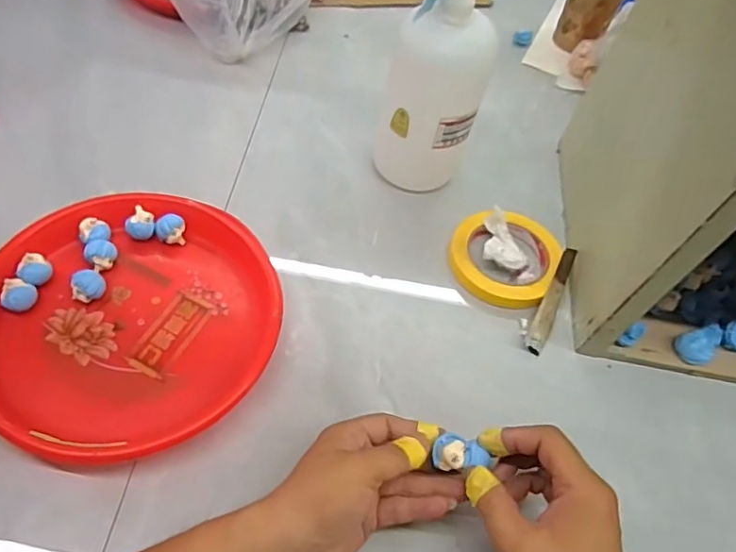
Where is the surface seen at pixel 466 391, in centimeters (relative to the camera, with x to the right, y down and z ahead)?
(8.2, 9.8, 48.2)

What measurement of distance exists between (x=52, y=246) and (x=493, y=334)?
1.346 ft

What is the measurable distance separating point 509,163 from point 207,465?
465mm

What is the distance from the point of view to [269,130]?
2.099 ft

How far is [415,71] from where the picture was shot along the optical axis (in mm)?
523

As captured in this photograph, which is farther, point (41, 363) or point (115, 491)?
point (41, 363)

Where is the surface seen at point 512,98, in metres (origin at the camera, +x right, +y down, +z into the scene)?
(0.176, -0.219, 0.717)

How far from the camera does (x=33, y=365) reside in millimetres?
432

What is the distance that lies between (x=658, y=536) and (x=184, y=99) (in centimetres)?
62.9

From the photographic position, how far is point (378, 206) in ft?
1.94

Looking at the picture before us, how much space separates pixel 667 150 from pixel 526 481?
26.9 centimetres

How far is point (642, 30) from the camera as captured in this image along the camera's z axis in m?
0.53

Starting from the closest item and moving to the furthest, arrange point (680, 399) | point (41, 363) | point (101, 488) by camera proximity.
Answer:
point (101, 488), point (41, 363), point (680, 399)

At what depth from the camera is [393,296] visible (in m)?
0.54

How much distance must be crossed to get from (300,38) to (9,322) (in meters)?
0.52

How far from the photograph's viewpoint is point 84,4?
714 mm

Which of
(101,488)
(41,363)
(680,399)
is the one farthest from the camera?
(680,399)

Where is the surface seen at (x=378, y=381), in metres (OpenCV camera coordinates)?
(0.008, 0.092, 0.484)

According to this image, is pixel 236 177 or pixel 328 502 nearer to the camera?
pixel 328 502

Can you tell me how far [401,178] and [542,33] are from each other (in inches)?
14.65

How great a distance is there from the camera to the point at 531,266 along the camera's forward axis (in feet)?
1.84

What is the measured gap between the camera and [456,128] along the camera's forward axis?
1.791ft

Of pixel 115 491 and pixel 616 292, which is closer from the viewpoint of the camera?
pixel 115 491
